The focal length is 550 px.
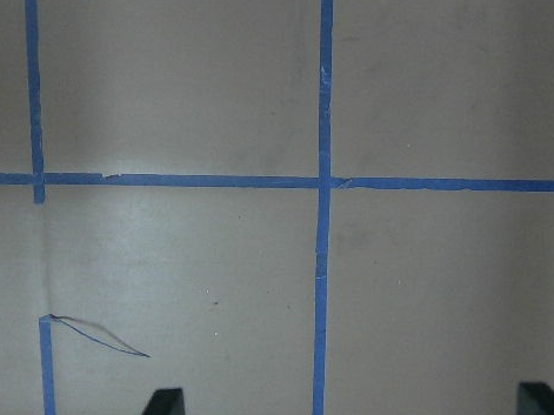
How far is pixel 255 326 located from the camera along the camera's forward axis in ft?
1.623

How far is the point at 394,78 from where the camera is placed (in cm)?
45.3

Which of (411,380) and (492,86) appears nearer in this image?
(492,86)

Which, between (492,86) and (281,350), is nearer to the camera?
(492,86)

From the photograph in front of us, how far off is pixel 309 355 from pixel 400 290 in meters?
0.101

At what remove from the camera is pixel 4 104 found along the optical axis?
0.474m

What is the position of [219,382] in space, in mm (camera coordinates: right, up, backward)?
(-52, -160, -505)

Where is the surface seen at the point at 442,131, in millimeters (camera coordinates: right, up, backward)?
(141, 65, -458)

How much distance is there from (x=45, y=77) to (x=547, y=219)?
44.6 cm

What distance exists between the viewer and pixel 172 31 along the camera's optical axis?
456mm

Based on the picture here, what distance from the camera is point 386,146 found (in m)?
0.463

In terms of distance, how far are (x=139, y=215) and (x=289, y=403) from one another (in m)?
0.219

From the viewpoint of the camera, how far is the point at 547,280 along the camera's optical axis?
475 millimetres

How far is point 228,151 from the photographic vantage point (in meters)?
0.470

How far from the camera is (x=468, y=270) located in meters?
0.477

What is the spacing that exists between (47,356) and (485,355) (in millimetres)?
397

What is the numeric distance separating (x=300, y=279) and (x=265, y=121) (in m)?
0.142

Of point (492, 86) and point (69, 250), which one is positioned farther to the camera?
point (69, 250)

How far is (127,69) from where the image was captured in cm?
46.3

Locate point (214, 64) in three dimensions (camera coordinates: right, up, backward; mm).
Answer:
(-52, 120, -459)

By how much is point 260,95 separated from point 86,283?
0.227 metres
